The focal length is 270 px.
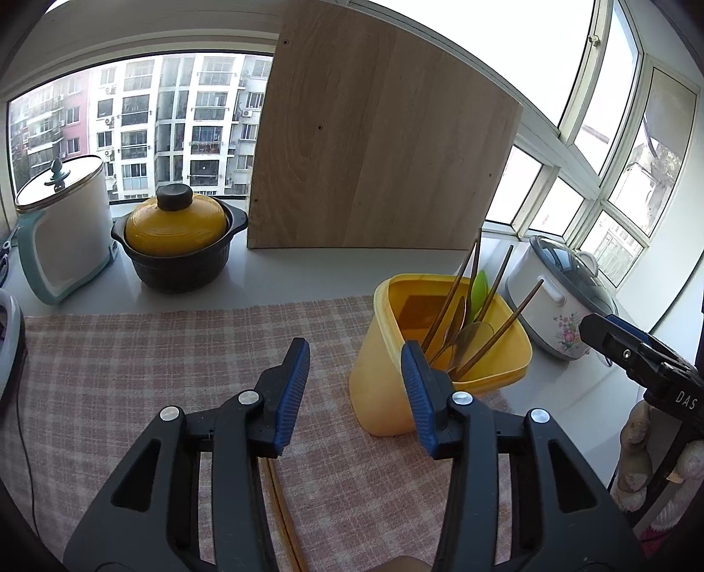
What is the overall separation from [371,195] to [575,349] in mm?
491

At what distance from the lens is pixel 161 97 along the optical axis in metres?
0.30

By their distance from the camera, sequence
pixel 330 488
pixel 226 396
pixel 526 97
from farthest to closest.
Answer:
pixel 526 97
pixel 226 396
pixel 330 488

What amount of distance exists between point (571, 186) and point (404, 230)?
1.06m

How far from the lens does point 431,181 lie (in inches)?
19.37

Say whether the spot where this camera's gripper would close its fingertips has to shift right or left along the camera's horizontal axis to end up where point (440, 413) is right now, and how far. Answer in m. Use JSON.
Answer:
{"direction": "right", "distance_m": 0.026}

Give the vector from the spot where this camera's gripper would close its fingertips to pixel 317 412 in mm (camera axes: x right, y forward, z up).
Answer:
(-36, 123, -105)

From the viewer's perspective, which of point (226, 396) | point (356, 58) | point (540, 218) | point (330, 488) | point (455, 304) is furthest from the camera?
point (540, 218)

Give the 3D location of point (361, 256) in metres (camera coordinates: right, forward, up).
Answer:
(0.015, 0.498, 0.038)

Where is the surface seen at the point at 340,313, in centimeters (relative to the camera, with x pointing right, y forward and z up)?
(-1.7, 37.1, -4.9)

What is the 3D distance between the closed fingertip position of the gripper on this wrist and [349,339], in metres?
0.21

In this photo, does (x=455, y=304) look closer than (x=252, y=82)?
Yes

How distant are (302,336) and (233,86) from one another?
16.75 inches

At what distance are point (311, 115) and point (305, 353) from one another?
0.35 m

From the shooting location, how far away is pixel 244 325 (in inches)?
12.09

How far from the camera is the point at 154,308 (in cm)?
27.7

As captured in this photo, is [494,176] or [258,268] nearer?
[258,268]

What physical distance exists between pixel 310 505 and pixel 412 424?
0.12 metres

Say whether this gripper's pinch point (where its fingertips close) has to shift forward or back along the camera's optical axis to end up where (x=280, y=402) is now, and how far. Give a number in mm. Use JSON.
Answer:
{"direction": "back", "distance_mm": 55}

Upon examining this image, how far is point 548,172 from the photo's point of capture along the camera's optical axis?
0.75 m

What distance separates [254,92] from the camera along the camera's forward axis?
0.37 meters

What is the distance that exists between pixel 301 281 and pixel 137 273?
0.792ft

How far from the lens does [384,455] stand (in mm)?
233

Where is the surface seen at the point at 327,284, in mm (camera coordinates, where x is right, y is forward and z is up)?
(-39, 413, -10)

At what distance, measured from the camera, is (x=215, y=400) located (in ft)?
0.74

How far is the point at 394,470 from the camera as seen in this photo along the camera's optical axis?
221mm
